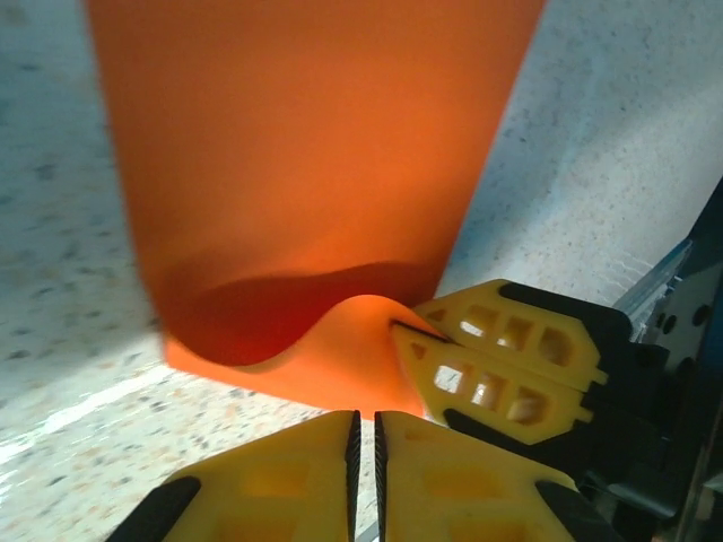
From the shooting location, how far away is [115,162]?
0.238 ft

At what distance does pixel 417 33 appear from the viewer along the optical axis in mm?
101

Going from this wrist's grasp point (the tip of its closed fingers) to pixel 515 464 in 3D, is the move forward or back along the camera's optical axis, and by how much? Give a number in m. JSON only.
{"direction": "back", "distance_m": 0.026}

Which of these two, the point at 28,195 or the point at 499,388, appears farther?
the point at 499,388

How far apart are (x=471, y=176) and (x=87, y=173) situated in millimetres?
112

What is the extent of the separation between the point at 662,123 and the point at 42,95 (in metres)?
0.30

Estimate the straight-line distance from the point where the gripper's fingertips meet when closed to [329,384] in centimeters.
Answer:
5.1

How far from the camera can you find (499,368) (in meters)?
0.13

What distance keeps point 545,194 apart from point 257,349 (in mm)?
145

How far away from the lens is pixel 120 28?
64mm

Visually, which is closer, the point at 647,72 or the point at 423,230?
the point at 423,230

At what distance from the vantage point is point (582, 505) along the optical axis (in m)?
0.06

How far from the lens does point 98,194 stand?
0.241 feet

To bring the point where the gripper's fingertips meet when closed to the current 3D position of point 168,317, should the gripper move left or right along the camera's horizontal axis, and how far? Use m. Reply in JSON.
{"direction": "left", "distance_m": 0.042}

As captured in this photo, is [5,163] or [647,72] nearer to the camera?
[5,163]

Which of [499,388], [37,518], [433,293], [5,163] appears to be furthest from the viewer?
[433,293]

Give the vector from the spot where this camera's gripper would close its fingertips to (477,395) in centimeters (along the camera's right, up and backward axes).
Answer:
(3.4, -0.4, -4.1)

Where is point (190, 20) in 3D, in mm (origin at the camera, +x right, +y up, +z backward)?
(-27, 40, -70)

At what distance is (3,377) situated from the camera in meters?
0.08

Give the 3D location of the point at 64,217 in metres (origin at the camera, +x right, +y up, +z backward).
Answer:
(-0.049, 0.009, -0.072)

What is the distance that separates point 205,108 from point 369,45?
39mm

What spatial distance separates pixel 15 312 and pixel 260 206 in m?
0.05

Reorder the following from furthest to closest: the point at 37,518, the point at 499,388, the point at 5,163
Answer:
the point at 499,388, the point at 37,518, the point at 5,163

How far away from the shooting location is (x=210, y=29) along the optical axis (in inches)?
2.84

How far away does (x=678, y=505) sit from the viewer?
10.6cm

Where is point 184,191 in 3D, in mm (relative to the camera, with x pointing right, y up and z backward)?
(-33, 15, -83)

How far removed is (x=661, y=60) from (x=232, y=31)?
22.2cm
